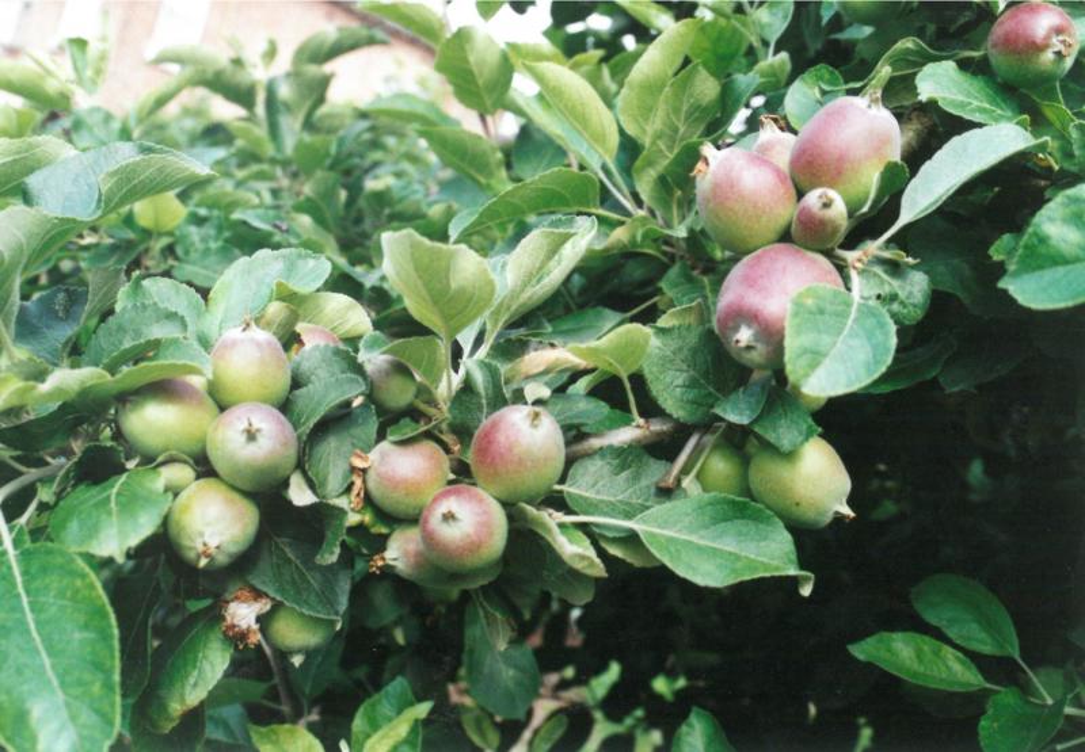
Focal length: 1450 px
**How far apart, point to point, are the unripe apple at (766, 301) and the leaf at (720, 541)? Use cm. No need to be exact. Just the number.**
9

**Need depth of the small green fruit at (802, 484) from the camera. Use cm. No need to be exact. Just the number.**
52

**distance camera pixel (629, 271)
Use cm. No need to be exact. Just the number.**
70

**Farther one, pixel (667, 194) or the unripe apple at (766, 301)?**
pixel (667, 194)

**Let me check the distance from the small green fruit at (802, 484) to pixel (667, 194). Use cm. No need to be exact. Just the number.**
17

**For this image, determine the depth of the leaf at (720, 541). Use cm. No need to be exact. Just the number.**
51

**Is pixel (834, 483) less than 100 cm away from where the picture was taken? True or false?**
true

